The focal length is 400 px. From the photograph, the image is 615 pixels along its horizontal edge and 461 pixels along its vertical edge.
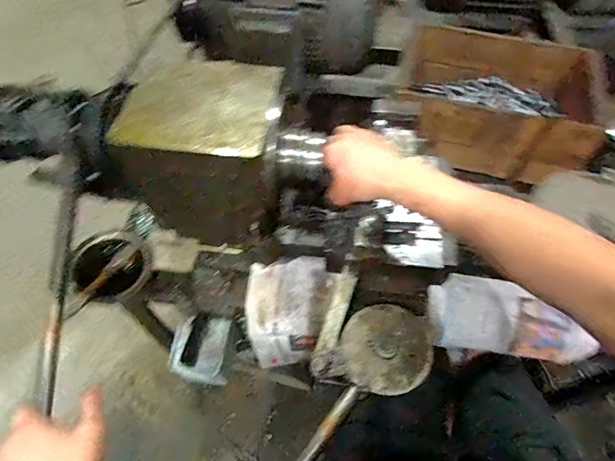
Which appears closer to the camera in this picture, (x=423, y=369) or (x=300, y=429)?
(x=423, y=369)

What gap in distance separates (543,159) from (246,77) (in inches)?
21.98

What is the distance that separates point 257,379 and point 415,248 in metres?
0.985

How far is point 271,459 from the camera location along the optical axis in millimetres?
1174

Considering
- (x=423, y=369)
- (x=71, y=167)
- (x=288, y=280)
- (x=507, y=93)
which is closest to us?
(x=423, y=369)

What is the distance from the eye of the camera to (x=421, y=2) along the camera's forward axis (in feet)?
3.476

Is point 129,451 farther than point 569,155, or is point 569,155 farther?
point 129,451

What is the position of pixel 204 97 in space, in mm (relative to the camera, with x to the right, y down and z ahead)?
(-122, -156, 472)

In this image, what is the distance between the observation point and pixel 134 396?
1.260 meters

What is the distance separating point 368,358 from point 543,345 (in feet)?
1.174

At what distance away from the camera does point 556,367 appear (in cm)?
63.5

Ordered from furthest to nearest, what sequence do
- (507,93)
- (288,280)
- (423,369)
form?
(507,93), (288,280), (423,369)

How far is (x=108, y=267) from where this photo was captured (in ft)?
2.151

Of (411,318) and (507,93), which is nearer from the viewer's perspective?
(411,318)

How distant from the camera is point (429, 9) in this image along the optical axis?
1053 millimetres

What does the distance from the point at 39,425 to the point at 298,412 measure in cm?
99.8

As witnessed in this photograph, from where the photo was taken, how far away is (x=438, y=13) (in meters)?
1.044

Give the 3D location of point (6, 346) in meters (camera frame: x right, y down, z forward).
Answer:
(-1.106, 0.429, 1.473)

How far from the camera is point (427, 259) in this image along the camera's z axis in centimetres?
48.1

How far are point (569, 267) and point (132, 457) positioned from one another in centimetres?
131.7

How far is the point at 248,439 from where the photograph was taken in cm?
118.9

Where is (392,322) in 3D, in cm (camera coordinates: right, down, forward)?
(9.8, 10.7, 46.3)

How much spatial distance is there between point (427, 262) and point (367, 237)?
0.291 ft
